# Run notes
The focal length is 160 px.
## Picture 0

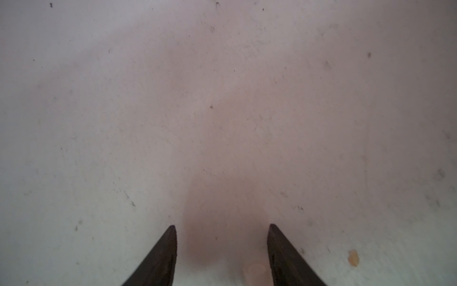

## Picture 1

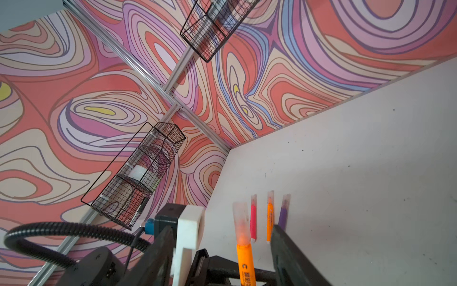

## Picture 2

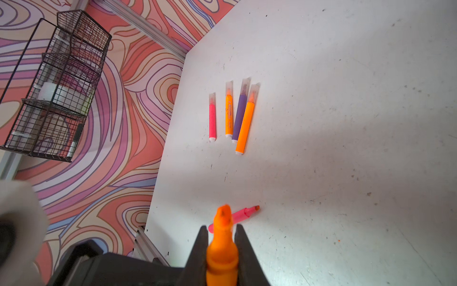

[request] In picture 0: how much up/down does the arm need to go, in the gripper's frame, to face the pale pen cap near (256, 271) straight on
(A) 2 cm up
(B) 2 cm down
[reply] (B) 2 cm down
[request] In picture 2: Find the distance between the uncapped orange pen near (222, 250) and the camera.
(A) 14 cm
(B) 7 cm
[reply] (B) 7 cm
